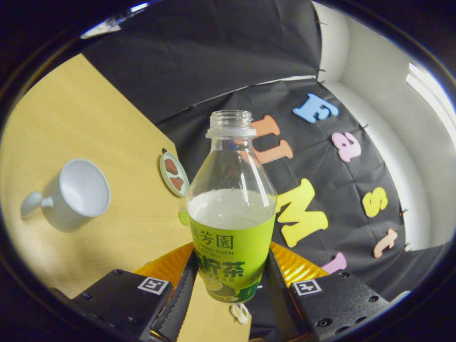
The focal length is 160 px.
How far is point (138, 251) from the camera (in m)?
0.27
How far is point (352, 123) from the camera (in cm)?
84.8
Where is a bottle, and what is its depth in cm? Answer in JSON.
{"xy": [232, 195], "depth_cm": 9.1}
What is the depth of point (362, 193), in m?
0.71
